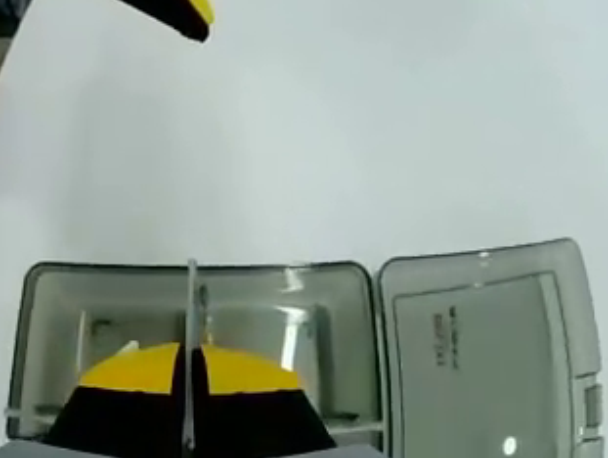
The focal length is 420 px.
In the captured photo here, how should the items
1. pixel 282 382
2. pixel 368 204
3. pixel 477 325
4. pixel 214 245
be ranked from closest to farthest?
pixel 282 382 → pixel 477 325 → pixel 214 245 → pixel 368 204

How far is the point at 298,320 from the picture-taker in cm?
17.1

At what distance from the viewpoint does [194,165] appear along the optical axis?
0.195m

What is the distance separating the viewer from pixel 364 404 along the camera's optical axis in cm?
13.4

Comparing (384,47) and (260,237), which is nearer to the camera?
(260,237)

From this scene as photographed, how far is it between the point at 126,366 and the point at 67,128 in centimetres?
15.9

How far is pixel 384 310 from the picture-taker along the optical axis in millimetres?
142

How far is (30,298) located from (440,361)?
0.147 m

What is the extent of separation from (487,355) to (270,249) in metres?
0.106

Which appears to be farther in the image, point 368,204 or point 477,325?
point 368,204

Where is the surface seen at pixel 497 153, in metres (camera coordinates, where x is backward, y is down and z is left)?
(-0.226, -0.039, -0.118)

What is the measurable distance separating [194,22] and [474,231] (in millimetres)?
167

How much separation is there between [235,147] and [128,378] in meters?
0.139

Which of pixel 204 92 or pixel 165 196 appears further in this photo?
pixel 204 92

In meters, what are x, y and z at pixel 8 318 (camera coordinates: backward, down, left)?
(-0.148, 0.046, 0.127)

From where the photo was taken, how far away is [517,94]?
252mm

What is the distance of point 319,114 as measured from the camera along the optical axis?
0.218 metres

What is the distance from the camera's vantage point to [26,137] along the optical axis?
185mm

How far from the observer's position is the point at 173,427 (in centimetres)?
7.2

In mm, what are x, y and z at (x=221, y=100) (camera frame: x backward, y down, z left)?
(-213, -69, 43)

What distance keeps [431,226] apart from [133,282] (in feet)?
0.460

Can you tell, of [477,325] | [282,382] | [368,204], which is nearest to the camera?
[282,382]

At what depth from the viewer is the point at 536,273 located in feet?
0.556
